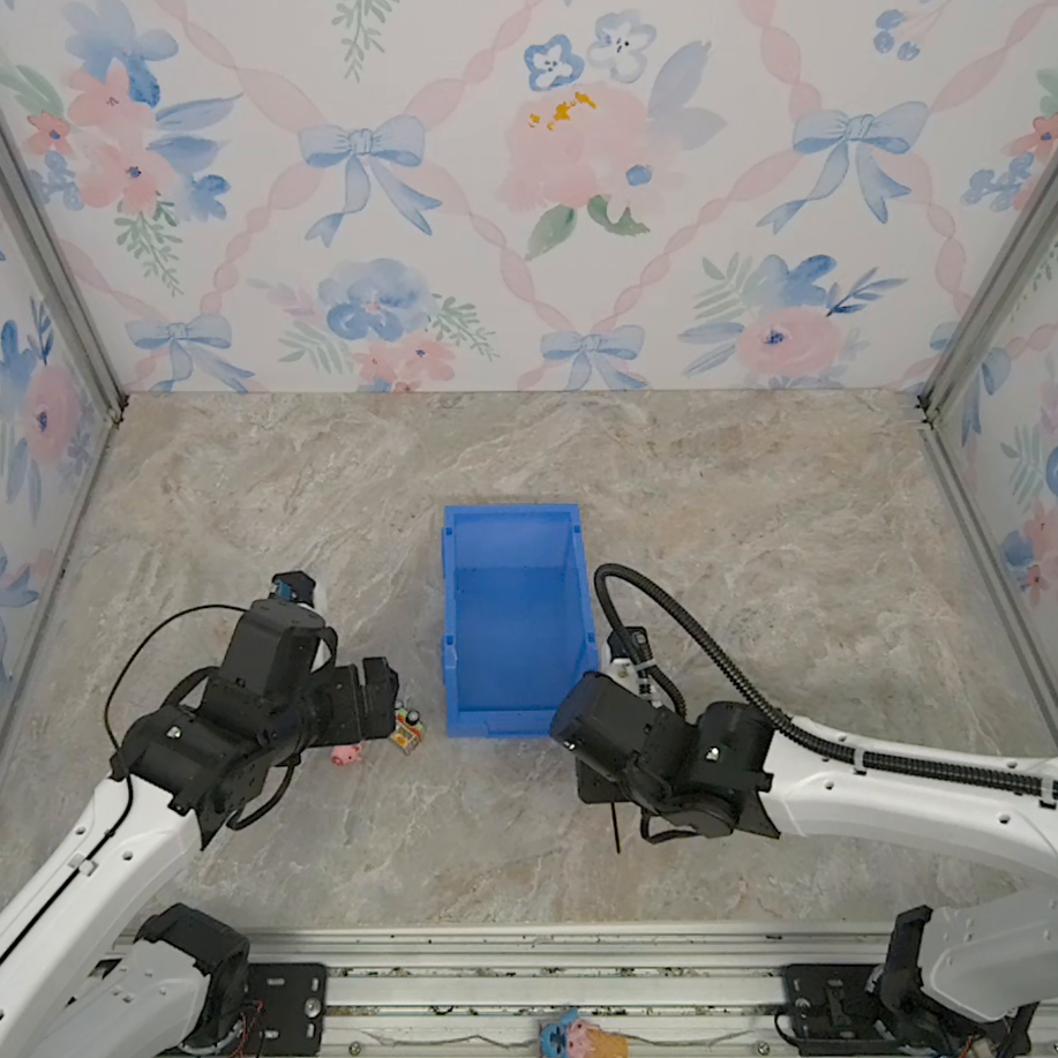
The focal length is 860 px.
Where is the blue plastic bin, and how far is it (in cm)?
(516, 580), 103.1 cm
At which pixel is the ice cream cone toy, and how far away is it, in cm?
(575, 1044), 71.3 cm
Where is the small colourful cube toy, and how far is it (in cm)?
(409, 733), 89.4 cm
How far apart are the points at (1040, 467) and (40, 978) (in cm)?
112.6
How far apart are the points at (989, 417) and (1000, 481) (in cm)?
10.6
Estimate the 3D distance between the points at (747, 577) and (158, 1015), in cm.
75.5
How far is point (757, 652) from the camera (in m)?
0.978
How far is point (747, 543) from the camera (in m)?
1.070
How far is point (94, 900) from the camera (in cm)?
47.7
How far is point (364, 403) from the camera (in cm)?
122.3
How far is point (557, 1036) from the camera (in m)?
0.715
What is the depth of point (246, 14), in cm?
86.4
